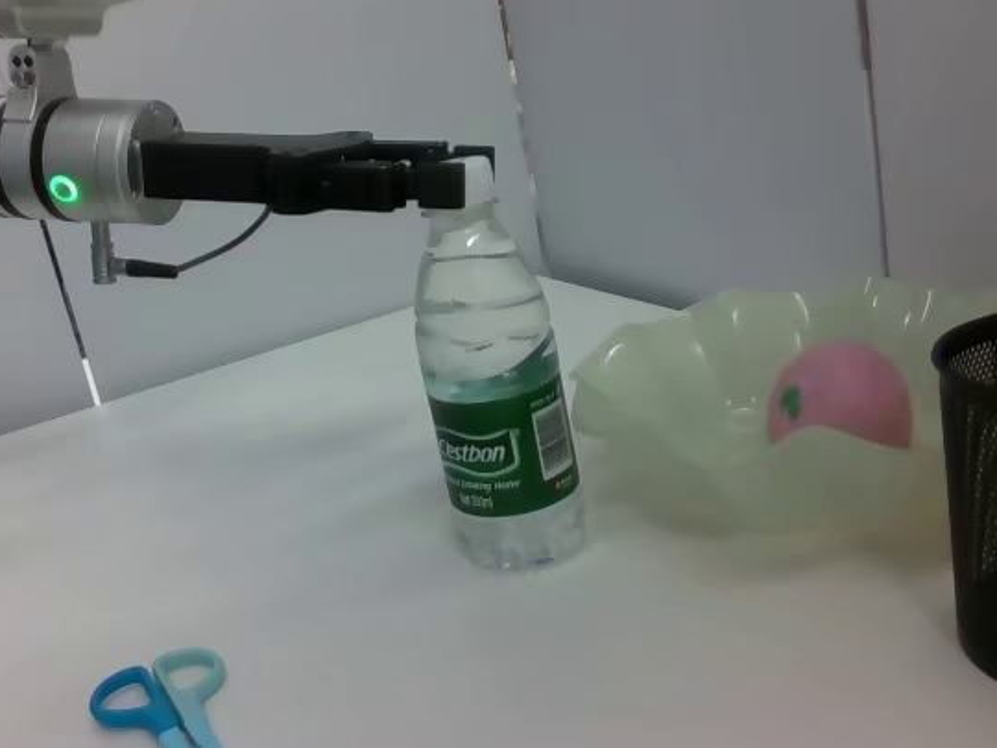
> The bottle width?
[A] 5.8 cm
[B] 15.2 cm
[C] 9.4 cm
A
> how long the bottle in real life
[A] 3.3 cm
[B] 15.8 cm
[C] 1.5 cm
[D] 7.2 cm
B
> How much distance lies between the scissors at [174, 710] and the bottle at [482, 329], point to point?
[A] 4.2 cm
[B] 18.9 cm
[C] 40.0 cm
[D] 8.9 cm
B
